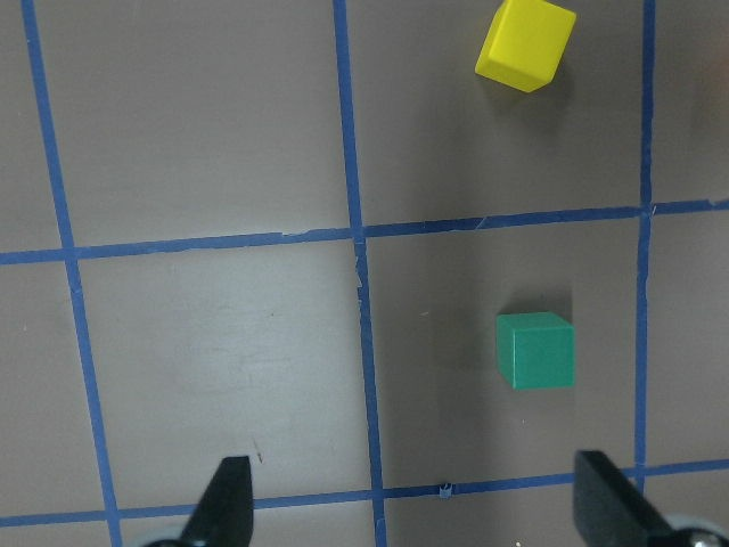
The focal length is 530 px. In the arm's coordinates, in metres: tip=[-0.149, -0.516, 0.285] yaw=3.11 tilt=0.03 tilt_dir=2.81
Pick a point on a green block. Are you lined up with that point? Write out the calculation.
Green block: at (535, 342)
Spot straight below the gripper: (374, 301)
Gap right in the image: about 0.123 m
Gap up in the image: about -0.028 m
Image right, in the arm's axes = (cos(yaw), sin(yaw)) = (cos(3.11), sin(3.11)) = (-1.000, 0.032)
Image up, in the arm's axes = (-sin(yaw), cos(yaw)) = (-0.032, -1.000)
Move = gap right * image right + gap up * image up = 0.123 * (-1.000, 0.032) + (-0.028) * (-0.032, -1.000) = (-0.122, 0.032) m
New position = tip + move = (-0.149, -0.516) + (-0.122, 0.032) = (-0.271, -0.484) m
Distance to move = sqrt((-0.122)^2 + 0.032^2) = 0.126 m
Lined up (within 0.02 m)? 0.126 >= 0.02, so no
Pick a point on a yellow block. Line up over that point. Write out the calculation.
Yellow block: at (527, 37)
Spot straight below the gripper: (374, 301)
Gap right in the image: about 0.111 m
Gap up in the image: about 0.196 m
Image right, in the arm's axes = (cos(yaw), sin(yaw)) = (cos(3.11), sin(3.11)) = (-1.000, 0.032)
Image up, in the arm's axes = (-sin(yaw), cos(yaw)) = (-0.032, -1.000)
Move = gap right * image right + gap up * image up = 0.111 * (-1.000, 0.032) + 0.196 * (-0.032, -1.000) = (-0.117, -0.192) m
New position = tip + move = (-0.149, -0.516) + (-0.117, -0.192) = (-0.266, -0.708) m
Distance to move = sqrt((-0.117)^2 + (-0.192)^2) = 0.225 m
Already lined up (within 0.02 m)? 0.225 >= 0.02, so no
